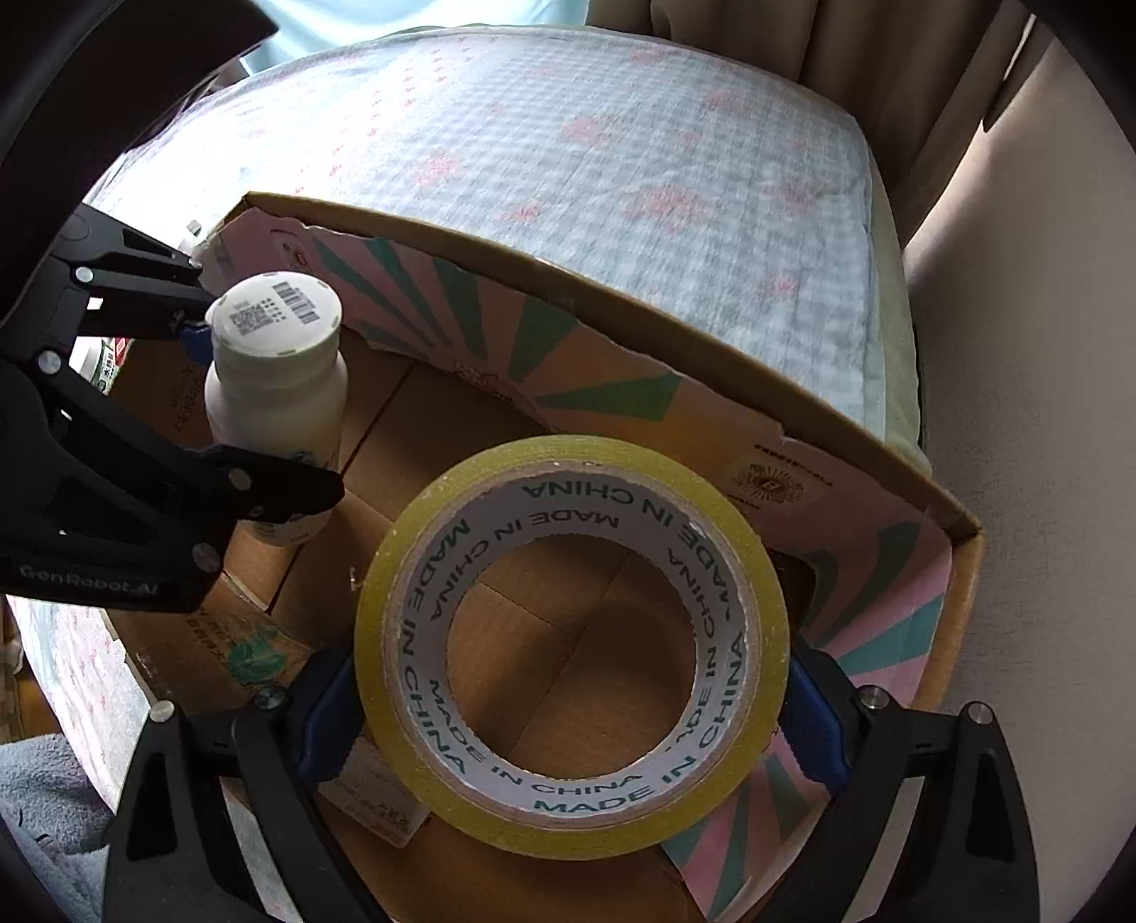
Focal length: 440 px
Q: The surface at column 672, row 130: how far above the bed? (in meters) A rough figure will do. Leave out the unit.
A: 0.00
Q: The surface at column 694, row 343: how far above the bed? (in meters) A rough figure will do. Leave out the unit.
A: 0.10
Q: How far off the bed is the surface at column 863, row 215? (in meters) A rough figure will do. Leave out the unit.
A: 0.00
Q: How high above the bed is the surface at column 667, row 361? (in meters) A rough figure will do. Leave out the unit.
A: 0.09
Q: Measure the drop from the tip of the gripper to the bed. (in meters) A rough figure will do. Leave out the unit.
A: 0.05
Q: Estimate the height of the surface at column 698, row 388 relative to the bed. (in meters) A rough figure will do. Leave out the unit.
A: 0.09
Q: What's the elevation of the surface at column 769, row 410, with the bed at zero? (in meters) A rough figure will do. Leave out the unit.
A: 0.09
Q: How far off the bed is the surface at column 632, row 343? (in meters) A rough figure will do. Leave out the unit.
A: 0.09
